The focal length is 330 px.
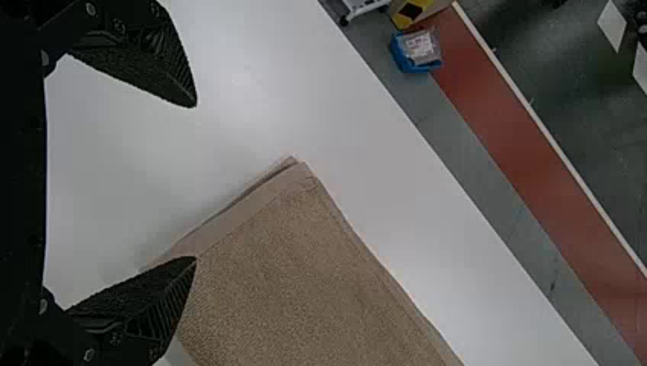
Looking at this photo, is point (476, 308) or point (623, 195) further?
point (623, 195)

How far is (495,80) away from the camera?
7.957 feet

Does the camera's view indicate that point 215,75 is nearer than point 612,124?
Yes

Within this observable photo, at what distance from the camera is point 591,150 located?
294.5cm

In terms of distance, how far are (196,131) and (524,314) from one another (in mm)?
427

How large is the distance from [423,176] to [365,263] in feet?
0.466

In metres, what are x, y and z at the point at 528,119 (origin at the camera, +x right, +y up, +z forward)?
(1.550, 0.469, 2.479)

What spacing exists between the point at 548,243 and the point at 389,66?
4.808ft

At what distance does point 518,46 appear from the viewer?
9.526 ft

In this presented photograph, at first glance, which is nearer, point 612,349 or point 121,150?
point 121,150

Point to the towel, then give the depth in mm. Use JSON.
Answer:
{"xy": [305, 275], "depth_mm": 274}

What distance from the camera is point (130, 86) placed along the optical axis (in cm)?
25.3

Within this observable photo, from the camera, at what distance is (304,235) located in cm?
28.6

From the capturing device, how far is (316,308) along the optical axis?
10.60 inches

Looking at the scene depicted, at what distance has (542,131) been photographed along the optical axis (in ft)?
8.285

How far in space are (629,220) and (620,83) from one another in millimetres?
2520

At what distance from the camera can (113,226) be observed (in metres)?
0.217

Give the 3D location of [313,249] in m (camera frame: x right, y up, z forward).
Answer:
(-0.009, -0.058, 0.286)
